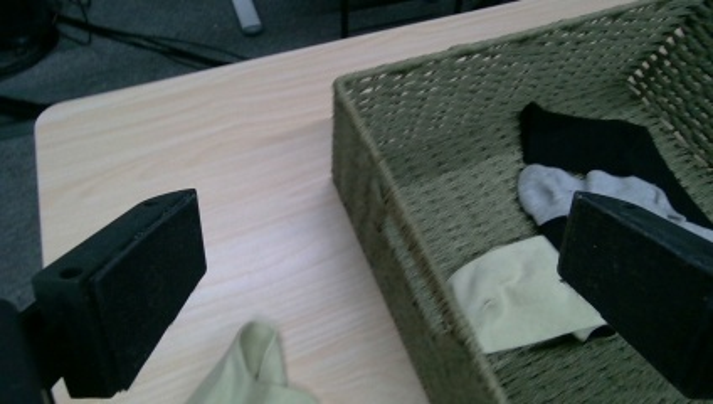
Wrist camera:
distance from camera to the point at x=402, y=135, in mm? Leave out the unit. 340
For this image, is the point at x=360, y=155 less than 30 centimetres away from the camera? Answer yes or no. Yes.
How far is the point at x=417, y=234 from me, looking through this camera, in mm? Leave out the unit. 201
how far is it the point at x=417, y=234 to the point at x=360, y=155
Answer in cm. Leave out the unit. 7.0
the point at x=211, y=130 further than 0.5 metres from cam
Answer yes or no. No.
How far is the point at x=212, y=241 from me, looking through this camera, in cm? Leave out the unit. 31.0
